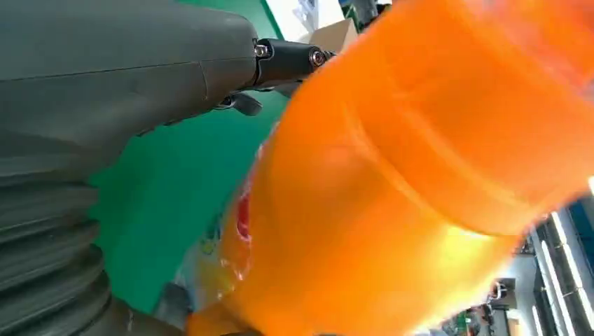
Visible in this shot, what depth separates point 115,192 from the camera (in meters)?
0.340

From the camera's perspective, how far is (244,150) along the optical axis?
545 millimetres

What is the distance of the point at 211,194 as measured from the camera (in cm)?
46.5

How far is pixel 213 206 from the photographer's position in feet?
1.537

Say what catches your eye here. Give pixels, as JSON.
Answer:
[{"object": "bottle", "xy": [392, 195]}]

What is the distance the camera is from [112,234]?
333 millimetres

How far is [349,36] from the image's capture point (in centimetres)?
79.5
